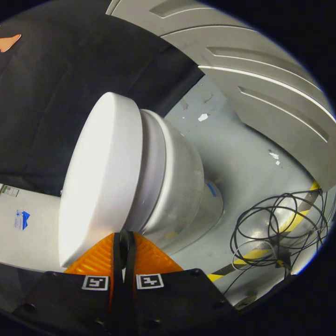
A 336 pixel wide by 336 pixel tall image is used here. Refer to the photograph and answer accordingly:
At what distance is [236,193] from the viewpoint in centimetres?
34.9

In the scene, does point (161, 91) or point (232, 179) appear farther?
point (161, 91)

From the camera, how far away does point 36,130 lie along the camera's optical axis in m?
0.602

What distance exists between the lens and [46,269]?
0.743ft

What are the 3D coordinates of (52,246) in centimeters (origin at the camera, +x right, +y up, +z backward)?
(-32.1, -27.4, -29.8)

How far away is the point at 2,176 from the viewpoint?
646 mm

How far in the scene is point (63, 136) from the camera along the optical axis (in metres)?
0.725

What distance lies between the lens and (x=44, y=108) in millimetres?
549

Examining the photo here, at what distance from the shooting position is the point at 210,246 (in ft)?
1.074

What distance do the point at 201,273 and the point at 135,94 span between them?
2.898 ft

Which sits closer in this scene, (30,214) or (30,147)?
(30,214)

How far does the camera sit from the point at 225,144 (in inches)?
16.50

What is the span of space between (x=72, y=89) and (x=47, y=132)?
32.1 centimetres

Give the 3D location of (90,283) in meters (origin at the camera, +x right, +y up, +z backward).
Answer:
(-0.034, -0.070, -0.049)

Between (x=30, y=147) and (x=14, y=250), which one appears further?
(x=30, y=147)

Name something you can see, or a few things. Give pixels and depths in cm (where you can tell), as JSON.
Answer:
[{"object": "seat", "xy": [149, 172]}, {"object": "cistern", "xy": [21, 228], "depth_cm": 26.0}]

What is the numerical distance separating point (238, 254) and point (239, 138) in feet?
1.070

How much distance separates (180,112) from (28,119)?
795mm
